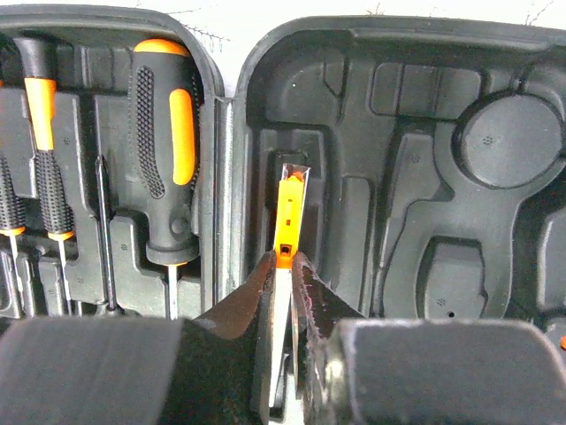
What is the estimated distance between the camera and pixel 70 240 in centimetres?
18.3

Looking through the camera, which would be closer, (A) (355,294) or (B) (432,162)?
(B) (432,162)

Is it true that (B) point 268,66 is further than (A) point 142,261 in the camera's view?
No

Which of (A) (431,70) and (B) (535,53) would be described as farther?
(A) (431,70)

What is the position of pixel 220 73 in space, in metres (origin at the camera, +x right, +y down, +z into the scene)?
(-0.030, -0.066, 0.160)

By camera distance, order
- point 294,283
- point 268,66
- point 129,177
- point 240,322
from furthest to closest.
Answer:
1. point 129,177
2. point 268,66
3. point 294,283
4. point 240,322

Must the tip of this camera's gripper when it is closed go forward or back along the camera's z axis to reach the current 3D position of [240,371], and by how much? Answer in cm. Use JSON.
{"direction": "back", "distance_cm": 9.9}

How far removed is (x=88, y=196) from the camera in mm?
167

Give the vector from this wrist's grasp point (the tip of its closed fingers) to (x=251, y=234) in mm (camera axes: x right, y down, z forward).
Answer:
(-14, -11, 1)

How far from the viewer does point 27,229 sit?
189mm

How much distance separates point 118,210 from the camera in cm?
17.1

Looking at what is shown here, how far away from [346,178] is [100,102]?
120mm

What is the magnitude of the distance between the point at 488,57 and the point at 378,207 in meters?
0.070

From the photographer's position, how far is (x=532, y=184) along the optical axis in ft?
0.467

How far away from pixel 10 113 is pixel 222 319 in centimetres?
16.0

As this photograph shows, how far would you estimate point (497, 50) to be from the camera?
0.378ft

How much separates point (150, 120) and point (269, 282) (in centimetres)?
8.2

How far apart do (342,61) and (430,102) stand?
0.133 ft

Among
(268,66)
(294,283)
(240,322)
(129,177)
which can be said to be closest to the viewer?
(240,322)

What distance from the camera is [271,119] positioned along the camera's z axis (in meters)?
0.153

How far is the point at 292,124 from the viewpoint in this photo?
15.2 cm

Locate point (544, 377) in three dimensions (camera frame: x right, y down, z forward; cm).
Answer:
(2.3, 1.4, 3.1)

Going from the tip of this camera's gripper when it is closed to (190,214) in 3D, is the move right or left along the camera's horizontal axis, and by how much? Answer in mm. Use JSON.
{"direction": "left", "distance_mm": 44}

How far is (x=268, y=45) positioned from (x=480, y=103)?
85mm

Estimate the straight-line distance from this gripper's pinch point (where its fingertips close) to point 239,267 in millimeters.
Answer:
21

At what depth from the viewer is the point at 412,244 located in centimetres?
15.9

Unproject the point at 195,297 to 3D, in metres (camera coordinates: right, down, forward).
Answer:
(-0.045, 0.040, 0.171)
